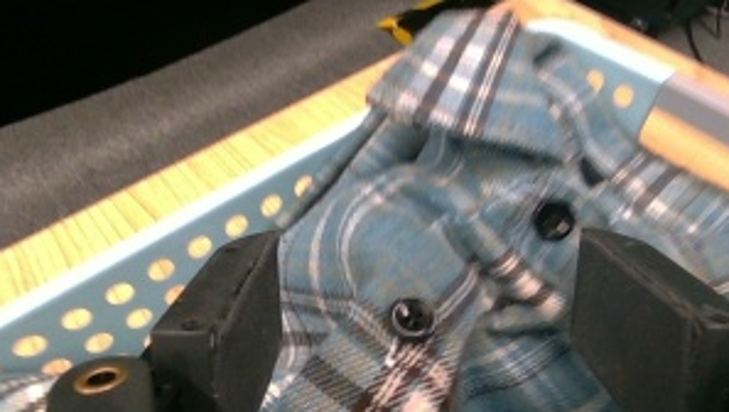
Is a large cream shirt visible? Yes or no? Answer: No.
What is the Euclidean distance between the point at (435, 55) and the light-blue perforated basket at pixel (143, 293)? Round it. Spell it out. Answer: Thirteen centimetres.
Give the pixel coordinates of the blue plaid shirt. Answer: (438, 167)
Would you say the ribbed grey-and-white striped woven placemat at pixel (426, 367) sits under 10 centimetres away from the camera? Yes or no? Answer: Not in this picture.
